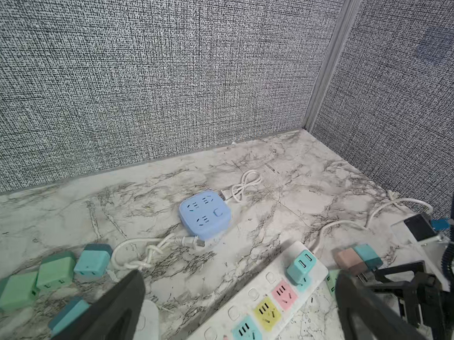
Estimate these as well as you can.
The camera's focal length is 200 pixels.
- the blue square socket block near x=204, y=211 width estimate: 4 inches
- camera-to-long white plastic power strip near x=241, y=307 distance: 12 inches
- spatial distance the blue square socket block near x=204, y=211 to the long white plastic power strip near x=241, y=307: 7 inches
- the blue square socket block near x=204, y=211 camera range: 16 inches
